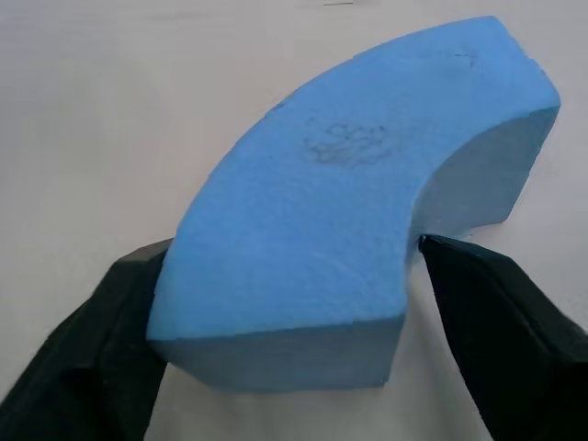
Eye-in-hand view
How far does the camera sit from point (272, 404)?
Approx. 95mm.
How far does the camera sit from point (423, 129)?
Approx. 86mm.
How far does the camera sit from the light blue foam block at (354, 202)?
Approx. 77mm.
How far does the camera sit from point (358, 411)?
Approx. 91mm.
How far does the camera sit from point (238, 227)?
Approx. 78mm.
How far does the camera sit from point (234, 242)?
Approx. 76mm.
